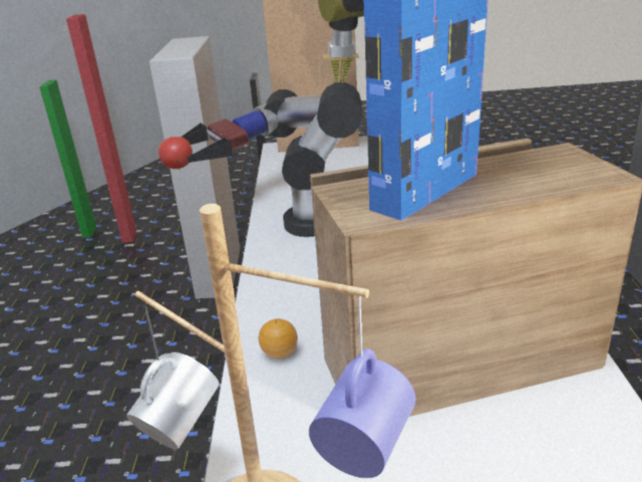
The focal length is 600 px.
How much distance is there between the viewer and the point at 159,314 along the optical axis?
2658 mm

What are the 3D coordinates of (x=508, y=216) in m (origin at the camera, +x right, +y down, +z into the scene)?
(0.247, -0.032, 0.801)

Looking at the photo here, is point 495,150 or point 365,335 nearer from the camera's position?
point 365,335

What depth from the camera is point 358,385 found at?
0.577 m

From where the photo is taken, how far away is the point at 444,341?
87.3 centimetres

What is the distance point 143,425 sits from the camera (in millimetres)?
740

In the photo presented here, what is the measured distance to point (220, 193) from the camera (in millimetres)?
2639

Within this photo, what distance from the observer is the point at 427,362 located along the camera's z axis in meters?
0.882

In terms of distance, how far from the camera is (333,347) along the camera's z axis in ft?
3.128

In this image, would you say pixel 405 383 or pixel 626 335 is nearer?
pixel 405 383

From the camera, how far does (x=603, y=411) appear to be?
2.995ft

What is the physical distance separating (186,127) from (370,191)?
67.63 inches

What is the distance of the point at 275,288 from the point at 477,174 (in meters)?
0.531

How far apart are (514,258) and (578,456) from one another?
0.947 ft

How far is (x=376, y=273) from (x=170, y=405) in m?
0.307

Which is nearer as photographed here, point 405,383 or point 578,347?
point 405,383

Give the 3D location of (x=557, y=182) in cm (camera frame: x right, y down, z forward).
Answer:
(33.2, -8.3, 85.4)
